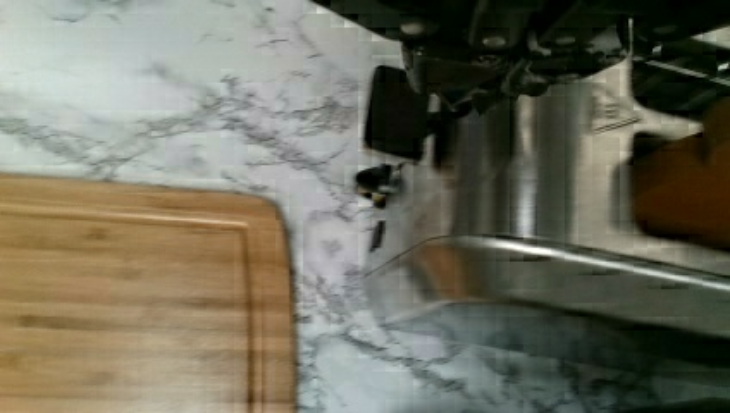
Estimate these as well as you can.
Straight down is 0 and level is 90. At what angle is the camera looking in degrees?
17°
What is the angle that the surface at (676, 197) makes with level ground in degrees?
59°
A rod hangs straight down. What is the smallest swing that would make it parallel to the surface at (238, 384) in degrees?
89°
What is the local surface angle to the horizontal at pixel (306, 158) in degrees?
0°
